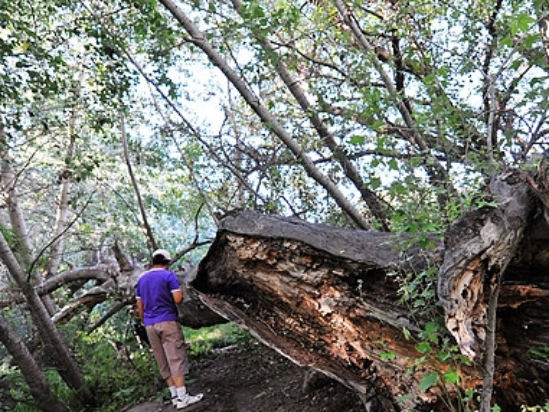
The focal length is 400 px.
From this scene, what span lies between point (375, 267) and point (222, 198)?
3913 millimetres

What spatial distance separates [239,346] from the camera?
21.0ft

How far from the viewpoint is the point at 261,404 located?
4.07 metres

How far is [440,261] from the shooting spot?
6.74ft

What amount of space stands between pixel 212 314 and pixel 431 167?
371 cm

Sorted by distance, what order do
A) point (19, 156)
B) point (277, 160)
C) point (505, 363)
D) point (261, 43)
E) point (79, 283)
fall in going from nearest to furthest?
point (505, 363)
point (261, 43)
point (277, 160)
point (79, 283)
point (19, 156)

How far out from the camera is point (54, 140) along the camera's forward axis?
26.6 ft

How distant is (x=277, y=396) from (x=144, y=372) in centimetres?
301

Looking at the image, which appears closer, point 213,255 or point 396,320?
point 396,320

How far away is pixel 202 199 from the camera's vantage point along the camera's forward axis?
19.1 ft

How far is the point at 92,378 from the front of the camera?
6413 millimetres

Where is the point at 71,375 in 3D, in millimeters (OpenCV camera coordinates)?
(-2849, 2490, 6101)

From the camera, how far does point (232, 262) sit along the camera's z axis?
3.38 metres

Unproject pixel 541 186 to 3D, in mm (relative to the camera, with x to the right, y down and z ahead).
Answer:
(1231, -90, 1663)

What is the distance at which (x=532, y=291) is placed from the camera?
6.80 feet

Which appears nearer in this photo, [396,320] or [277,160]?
[396,320]

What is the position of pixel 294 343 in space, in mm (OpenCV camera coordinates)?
(192, 1163, 3243)

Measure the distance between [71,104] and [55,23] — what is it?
2.35 meters

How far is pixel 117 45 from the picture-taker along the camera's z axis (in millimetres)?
4495

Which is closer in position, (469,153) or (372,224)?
(469,153)

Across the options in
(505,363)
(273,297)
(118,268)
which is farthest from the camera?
(118,268)

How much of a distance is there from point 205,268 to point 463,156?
2355 mm

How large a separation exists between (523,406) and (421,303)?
3.65ft
